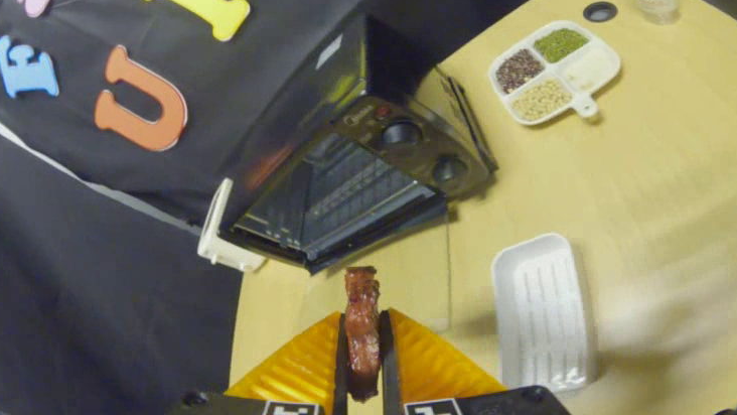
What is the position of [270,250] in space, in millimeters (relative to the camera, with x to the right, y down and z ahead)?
(-149, 77, 478)

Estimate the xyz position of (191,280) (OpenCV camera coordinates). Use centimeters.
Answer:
(-53.2, 26.3, 85.6)

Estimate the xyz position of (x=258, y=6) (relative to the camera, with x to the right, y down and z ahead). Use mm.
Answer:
(-224, -458, 502)

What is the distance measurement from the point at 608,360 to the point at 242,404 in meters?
0.264

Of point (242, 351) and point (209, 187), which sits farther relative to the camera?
point (209, 187)

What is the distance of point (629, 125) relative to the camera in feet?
0.789

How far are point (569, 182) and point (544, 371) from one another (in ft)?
0.696

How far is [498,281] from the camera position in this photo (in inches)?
10.73

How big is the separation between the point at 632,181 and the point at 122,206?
1.181m

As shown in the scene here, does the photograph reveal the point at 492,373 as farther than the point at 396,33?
No

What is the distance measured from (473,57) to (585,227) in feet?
1.268

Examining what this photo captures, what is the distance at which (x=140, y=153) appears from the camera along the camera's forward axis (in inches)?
30.66

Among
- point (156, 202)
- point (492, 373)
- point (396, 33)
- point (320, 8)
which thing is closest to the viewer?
point (492, 373)

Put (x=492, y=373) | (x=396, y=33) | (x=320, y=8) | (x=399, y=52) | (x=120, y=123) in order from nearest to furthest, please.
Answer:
(x=492, y=373) → (x=399, y=52) → (x=396, y=33) → (x=320, y=8) → (x=120, y=123)

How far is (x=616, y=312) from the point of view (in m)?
0.192

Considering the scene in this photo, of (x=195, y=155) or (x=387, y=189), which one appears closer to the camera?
(x=387, y=189)

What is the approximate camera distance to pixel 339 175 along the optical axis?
0.550 m

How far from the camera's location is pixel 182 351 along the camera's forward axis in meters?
0.714

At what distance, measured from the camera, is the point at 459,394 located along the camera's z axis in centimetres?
7.6

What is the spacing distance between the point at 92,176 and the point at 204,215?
49.0 centimetres

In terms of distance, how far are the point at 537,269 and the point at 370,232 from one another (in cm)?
23.8

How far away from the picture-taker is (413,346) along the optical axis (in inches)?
4.26

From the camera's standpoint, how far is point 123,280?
27.77 inches
